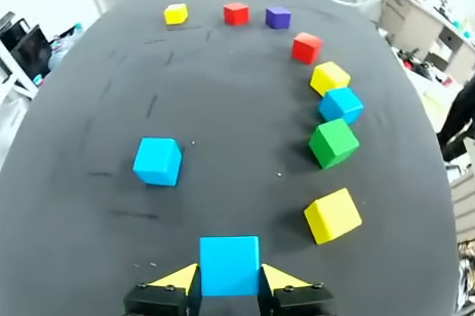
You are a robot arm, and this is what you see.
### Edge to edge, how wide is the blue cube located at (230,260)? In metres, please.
0.029 metres

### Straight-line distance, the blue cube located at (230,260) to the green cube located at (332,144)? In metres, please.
0.123 metres

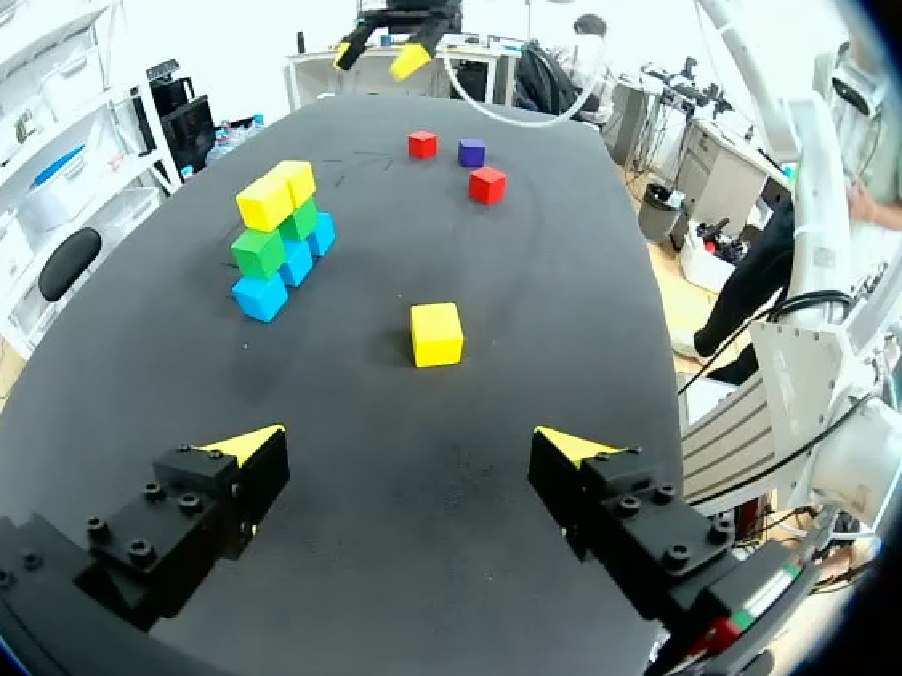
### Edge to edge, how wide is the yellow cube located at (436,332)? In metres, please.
0.032 metres

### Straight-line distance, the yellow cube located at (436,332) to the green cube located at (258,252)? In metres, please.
0.139 metres

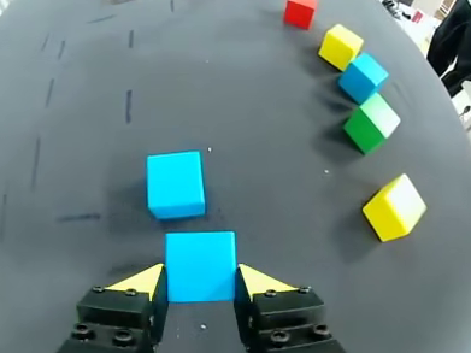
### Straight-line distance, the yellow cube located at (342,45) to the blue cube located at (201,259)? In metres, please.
0.210 metres

